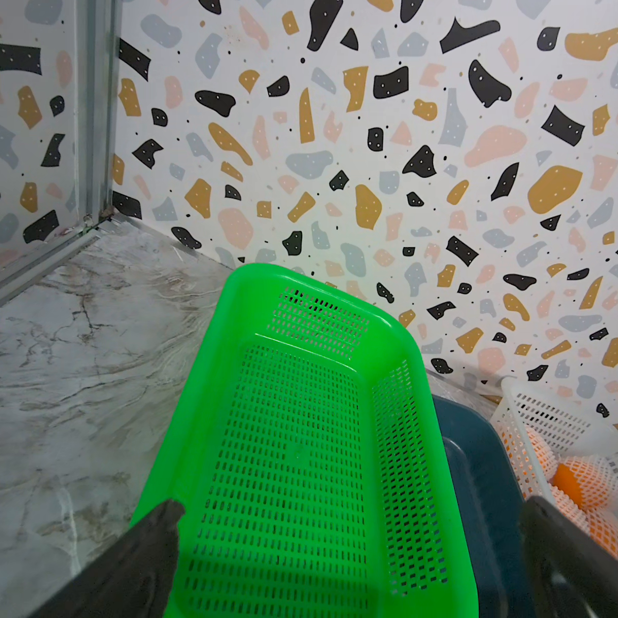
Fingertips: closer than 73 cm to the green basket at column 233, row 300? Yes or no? yes
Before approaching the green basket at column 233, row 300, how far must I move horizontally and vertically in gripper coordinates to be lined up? 12.3 cm to the left, then 6.3 cm down
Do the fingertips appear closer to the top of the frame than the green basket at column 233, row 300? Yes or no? no
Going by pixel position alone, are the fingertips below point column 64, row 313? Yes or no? yes
